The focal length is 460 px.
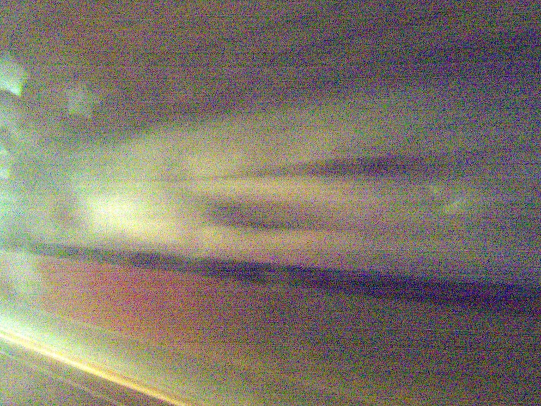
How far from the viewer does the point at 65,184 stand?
44.0 metres

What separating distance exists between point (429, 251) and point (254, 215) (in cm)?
138

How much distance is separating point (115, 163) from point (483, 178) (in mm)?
3643

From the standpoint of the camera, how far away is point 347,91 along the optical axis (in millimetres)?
3403

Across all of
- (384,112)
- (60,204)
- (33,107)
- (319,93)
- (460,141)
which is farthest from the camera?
(60,204)

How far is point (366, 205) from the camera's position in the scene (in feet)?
11.1

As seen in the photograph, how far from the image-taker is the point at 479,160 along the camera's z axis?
9.73 ft

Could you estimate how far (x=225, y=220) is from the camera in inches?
162

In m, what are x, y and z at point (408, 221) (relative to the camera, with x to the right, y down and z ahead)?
(0.91, 0.12, 3.23)

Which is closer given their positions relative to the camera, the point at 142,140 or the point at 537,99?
the point at 537,99

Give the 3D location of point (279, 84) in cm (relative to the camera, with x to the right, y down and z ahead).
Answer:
(6, -92, 370)

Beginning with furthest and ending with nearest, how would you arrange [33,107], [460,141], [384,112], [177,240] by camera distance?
[33,107], [177,240], [384,112], [460,141]

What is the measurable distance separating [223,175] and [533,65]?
7.73 ft

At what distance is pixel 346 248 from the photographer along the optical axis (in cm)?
347

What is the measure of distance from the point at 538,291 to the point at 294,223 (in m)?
1.61

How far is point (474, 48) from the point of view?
291 cm

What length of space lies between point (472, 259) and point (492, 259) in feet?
0.34

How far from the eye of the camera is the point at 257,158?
3.89 metres

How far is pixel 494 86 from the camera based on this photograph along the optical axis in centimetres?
289

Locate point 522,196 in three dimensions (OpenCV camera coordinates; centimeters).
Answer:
(144, -4, 286)

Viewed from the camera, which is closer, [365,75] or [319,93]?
[365,75]

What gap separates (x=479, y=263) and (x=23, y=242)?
5.84 meters

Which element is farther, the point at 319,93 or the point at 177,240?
the point at 177,240
